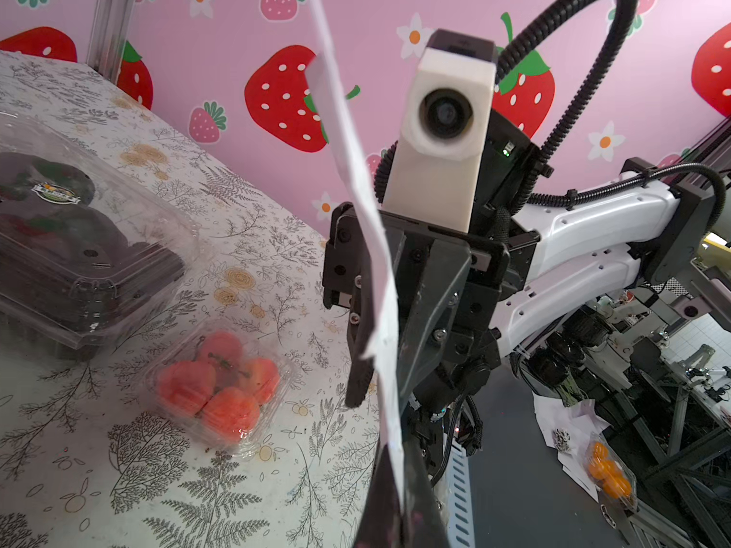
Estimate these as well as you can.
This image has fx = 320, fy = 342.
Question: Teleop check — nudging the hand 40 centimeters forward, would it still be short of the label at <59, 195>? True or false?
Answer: False

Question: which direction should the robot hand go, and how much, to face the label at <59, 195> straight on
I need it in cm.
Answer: Left 26.6 centimeters, up 2.5 centimeters

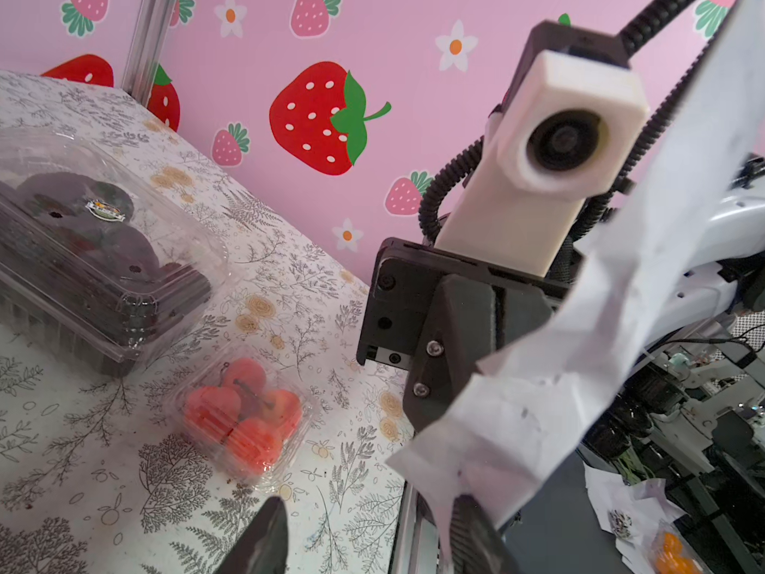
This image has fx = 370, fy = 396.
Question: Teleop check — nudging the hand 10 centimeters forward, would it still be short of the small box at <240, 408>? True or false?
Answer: True

